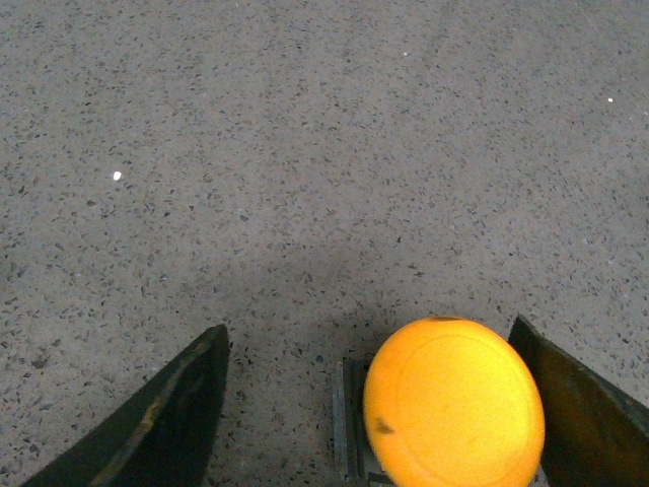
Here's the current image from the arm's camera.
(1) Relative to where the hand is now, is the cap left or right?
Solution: right
